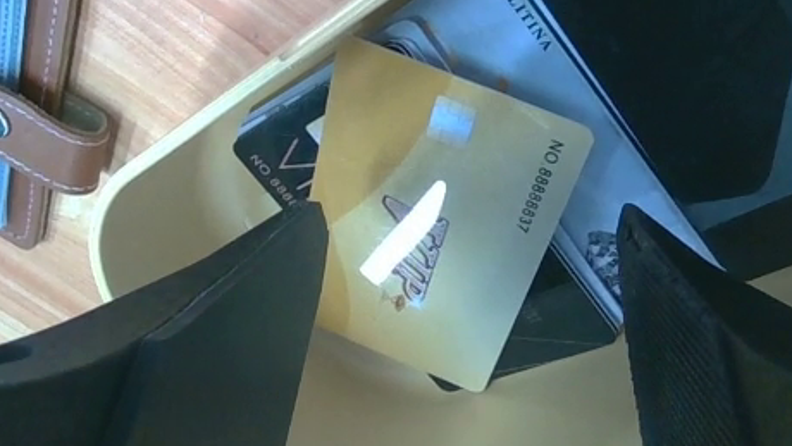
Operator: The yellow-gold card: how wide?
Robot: about 5.3 centimeters
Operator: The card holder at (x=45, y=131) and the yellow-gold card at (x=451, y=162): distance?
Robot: about 10.5 centimeters
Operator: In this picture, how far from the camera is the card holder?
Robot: about 18.1 centimeters
